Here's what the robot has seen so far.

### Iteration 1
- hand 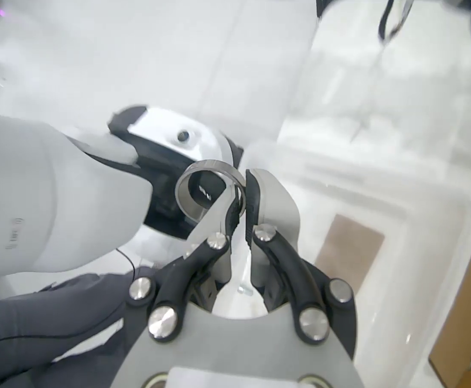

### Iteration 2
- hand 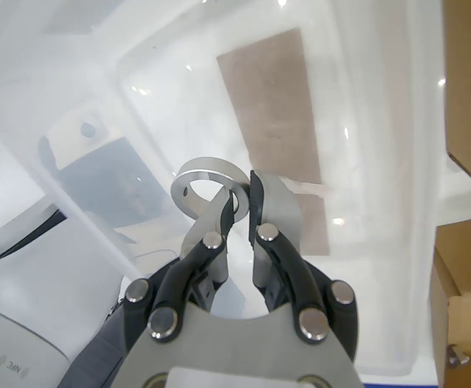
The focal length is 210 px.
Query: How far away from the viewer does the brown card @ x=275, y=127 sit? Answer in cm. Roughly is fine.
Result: About 16 cm
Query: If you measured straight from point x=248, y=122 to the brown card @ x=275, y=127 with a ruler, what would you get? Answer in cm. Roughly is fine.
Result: About 2 cm
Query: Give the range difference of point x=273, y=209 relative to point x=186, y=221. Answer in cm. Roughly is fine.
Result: About -16 cm
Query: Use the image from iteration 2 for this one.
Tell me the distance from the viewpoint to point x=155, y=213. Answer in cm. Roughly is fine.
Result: About 26 cm
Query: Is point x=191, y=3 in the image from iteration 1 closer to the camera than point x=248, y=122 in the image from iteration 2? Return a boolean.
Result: False
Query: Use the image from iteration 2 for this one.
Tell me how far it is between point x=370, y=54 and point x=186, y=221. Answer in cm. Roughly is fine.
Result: About 23 cm
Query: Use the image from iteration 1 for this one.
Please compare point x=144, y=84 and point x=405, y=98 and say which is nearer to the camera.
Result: Point x=405, y=98
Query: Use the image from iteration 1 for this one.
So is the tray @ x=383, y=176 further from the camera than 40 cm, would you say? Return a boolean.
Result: False
